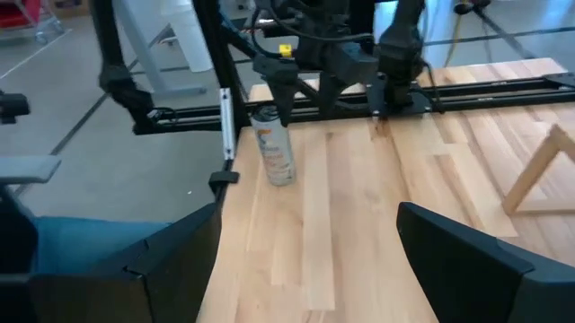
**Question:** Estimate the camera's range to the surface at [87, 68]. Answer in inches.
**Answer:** 120.5in

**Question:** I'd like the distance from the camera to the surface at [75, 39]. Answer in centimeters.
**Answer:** 374.8cm

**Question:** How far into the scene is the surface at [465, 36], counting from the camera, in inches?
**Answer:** 100.3in

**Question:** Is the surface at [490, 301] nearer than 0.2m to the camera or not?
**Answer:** yep

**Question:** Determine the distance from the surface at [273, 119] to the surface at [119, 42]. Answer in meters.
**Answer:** 0.423m

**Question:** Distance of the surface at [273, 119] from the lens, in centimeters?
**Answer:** 44.6cm

